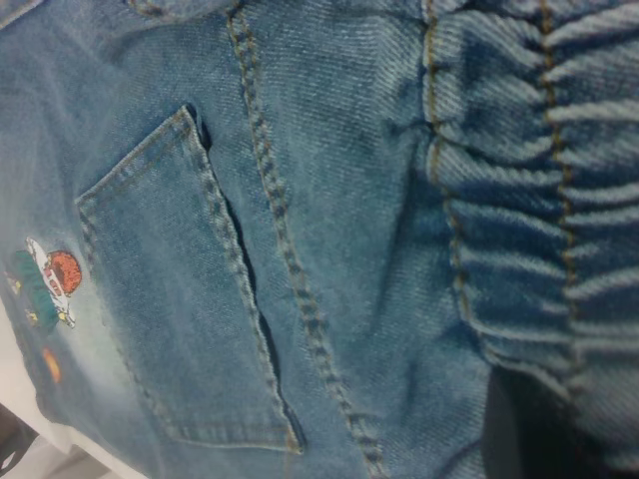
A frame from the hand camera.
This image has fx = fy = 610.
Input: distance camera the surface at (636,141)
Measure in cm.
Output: 10.8 cm
